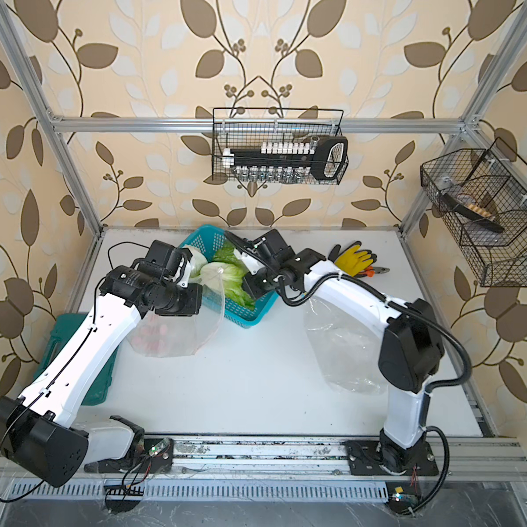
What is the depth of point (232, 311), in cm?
88.1
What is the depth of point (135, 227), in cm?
125.3
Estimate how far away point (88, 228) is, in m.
1.236
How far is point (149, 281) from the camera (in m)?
0.518
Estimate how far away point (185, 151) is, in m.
1.018
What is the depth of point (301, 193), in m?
1.142
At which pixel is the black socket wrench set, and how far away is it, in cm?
(322, 158), 85.5 cm
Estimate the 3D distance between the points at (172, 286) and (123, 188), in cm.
64.3
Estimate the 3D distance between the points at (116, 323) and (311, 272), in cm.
35.7
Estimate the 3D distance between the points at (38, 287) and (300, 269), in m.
0.751
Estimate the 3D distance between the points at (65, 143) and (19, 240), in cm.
35.2
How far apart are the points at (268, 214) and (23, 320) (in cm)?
85.0
